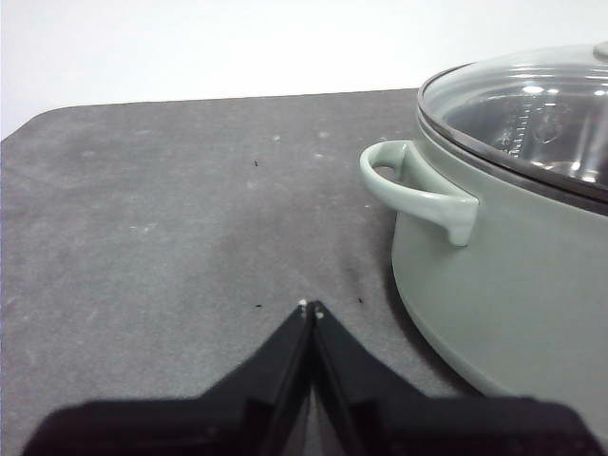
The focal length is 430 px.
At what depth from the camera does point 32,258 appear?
35.2 cm

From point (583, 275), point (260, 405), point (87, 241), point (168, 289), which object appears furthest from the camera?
point (87, 241)

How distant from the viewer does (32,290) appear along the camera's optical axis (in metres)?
0.320

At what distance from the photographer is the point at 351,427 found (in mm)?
72

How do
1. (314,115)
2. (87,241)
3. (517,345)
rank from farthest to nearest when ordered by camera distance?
(314,115), (87,241), (517,345)

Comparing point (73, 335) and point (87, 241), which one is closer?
point (73, 335)

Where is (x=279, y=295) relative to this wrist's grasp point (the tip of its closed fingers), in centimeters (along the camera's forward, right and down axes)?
(17.5, -2.2, 2.1)

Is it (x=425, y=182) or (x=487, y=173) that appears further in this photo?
(x=425, y=182)

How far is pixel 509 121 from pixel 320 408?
0.887ft

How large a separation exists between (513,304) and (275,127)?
18.07 inches

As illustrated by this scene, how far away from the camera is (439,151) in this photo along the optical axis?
0.670 ft

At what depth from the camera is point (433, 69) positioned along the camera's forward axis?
0.730 metres

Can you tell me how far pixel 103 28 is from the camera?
0.640 metres

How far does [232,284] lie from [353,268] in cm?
9.3

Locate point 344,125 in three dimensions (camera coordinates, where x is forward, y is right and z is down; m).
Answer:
(0.586, 0.045, -0.140)

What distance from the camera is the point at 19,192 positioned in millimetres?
451

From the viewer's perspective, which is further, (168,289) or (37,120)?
(37,120)

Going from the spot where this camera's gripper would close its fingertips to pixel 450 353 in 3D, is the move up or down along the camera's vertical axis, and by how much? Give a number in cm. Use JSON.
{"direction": "down", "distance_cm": 3.9}

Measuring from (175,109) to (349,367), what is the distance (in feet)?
2.137

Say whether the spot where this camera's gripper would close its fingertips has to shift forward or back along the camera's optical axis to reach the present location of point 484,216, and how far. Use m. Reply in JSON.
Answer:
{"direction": "forward", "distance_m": 0.050}

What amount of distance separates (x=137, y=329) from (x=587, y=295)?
253mm

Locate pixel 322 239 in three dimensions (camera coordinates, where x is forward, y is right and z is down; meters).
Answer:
(0.363, 0.009, 0.009)

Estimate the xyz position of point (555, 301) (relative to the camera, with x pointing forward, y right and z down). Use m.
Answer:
(0.170, 0.095, 0.029)

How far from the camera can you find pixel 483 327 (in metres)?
0.202

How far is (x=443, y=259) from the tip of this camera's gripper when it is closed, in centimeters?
10.2

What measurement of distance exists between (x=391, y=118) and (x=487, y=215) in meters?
0.445

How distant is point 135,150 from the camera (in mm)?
537
